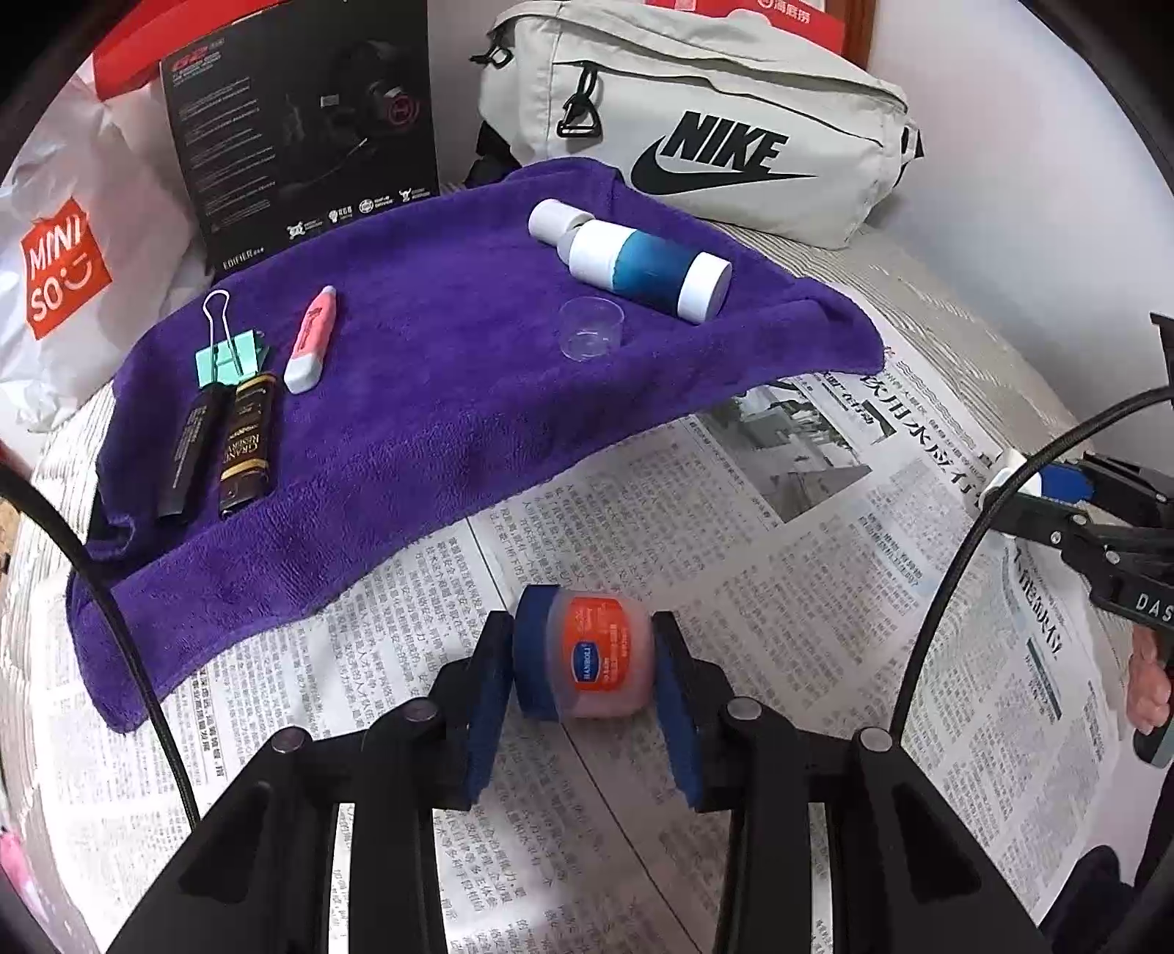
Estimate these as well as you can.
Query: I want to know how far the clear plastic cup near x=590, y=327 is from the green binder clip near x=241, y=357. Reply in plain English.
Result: Approximately 7.1 in.
